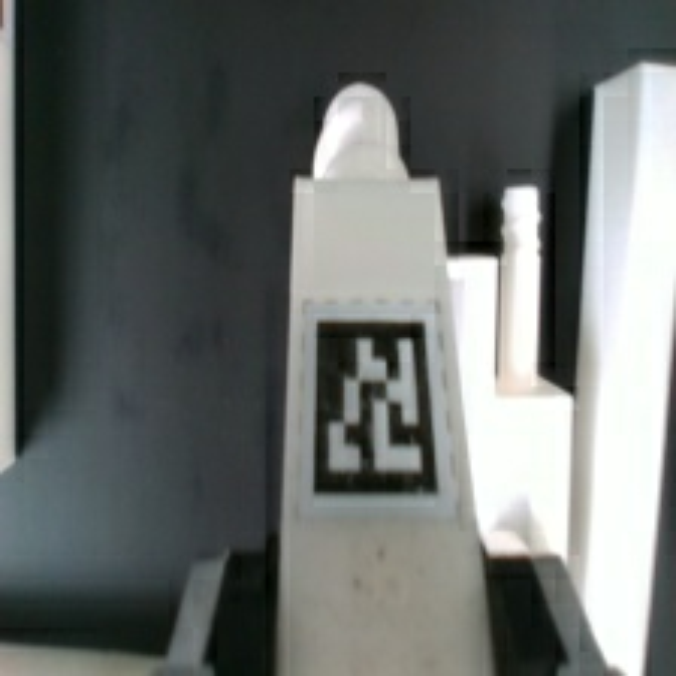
Compute the depth of the surface at (x=614, y=161) in camera coordinates. I need it in centimetres.
approximately 19.3 cm

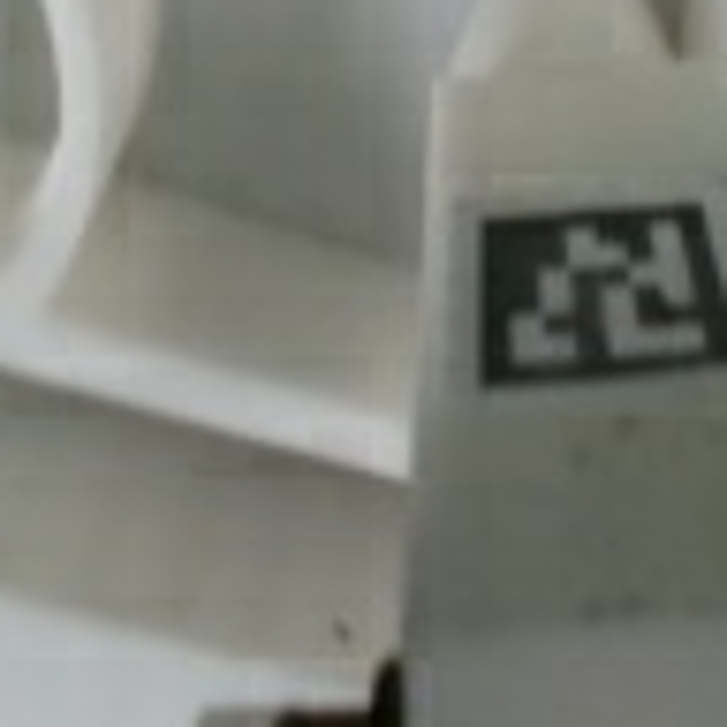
Compute the depth of the surface at (x=291, y=147) in camera coordinates. I need it in centimetres.
approximately 16.0 cm

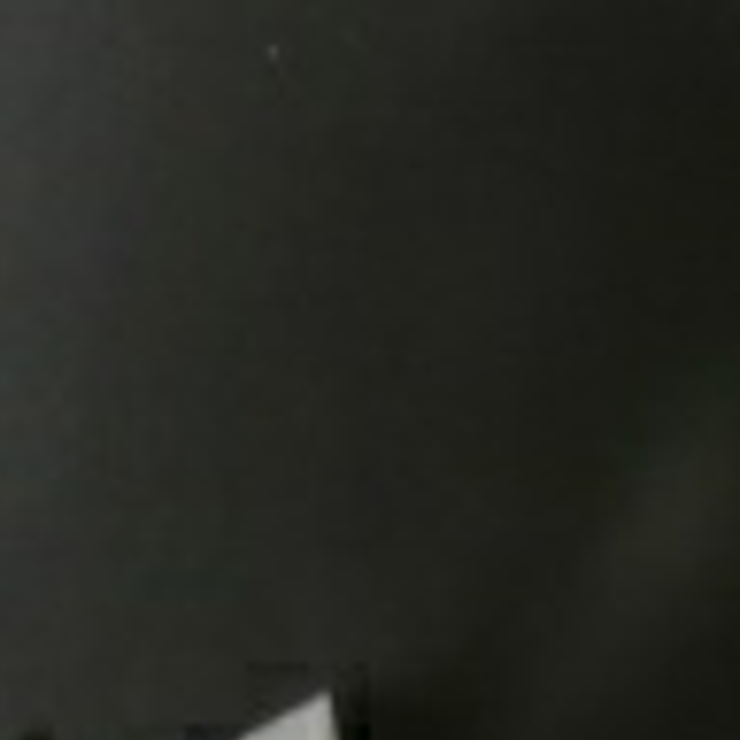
Compute the depth of the surface at (x=80, y=689) in camera coordinates. I need it in centimetres.
approximately 17.6 cm

